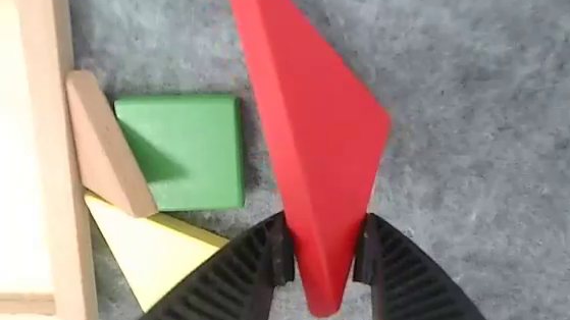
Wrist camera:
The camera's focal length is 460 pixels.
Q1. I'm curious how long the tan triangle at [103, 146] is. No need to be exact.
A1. 44mm

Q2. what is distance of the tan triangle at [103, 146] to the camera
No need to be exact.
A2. 134mm

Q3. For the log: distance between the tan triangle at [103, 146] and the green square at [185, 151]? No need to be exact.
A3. 22mm

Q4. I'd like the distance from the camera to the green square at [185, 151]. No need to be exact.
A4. 142mm

